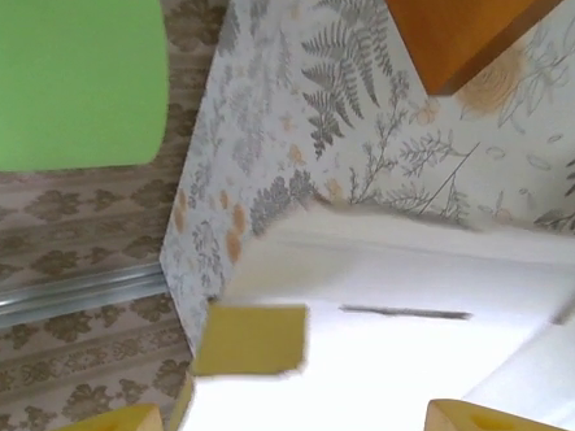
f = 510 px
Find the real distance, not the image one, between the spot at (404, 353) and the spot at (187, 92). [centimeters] 47.8 centimeters
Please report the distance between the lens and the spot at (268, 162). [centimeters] 47.5 centimeters
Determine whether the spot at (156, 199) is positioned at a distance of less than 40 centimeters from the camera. No
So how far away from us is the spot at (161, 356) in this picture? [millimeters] 831 millimeters
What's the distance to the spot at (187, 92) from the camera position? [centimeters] 59.4 centimeters
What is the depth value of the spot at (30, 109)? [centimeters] 15.6 centimeters
